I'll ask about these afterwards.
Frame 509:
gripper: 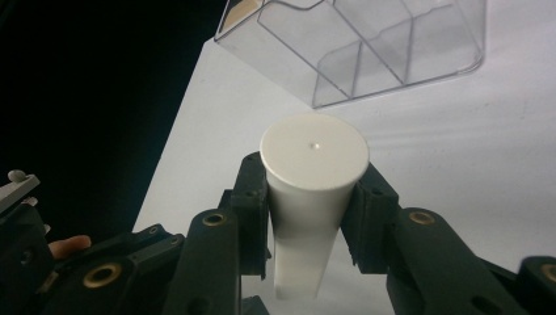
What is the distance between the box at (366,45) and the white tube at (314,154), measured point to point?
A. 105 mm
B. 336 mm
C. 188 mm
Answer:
A.
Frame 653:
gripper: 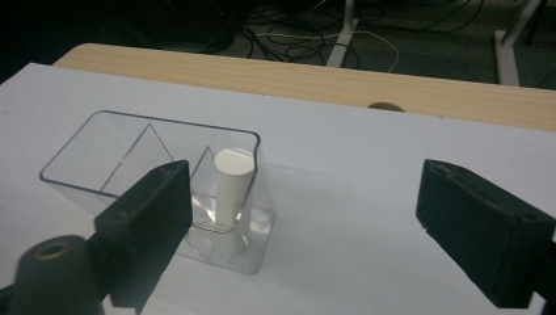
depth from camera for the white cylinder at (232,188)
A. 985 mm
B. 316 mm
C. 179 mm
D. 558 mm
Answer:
C.
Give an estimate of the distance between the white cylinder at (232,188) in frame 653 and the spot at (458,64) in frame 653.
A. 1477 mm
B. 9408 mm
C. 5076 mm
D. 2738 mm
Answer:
A.
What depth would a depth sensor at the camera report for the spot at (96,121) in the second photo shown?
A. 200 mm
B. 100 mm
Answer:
A.
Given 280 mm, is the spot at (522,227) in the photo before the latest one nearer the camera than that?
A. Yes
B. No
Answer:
A.
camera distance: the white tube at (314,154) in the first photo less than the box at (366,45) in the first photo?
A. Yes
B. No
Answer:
A.
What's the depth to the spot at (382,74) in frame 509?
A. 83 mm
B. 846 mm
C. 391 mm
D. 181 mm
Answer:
D.
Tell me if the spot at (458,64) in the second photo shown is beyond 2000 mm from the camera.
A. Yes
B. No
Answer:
B.
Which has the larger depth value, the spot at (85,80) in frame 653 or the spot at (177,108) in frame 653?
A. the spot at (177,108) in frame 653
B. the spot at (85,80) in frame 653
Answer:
B.
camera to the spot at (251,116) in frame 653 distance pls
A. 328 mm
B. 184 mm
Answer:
A.
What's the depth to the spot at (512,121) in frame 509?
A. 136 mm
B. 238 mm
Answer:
A.
